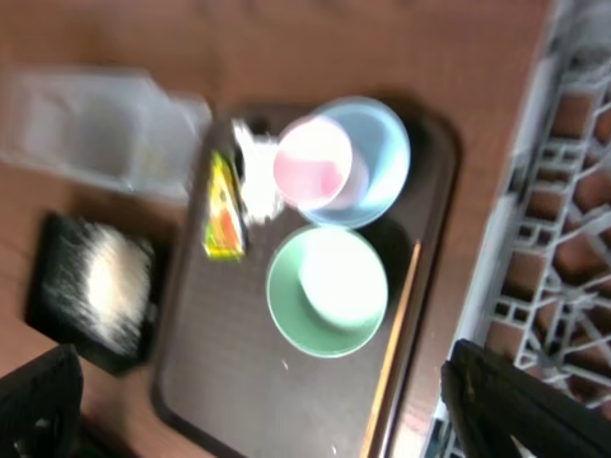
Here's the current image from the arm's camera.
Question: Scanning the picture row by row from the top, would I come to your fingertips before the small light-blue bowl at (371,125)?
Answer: No.

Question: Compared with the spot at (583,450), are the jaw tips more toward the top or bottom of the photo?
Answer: The jaw tips are nearer the top of the photo than the spot at (583,450).

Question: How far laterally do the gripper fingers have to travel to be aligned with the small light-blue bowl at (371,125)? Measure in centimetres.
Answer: 10.6 centimetres to the right or so.

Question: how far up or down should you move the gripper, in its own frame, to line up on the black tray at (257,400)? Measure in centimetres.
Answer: The up/down move of the end effector in its own frame that lines it up with the black tray at (257,400) is 29.8 centimetres down.

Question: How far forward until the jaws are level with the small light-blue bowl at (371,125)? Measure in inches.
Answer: The small light-blue bowl at (371,125) is 12.8 inches ahead.

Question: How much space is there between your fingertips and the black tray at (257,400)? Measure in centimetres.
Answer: About 40.1 centimetres.

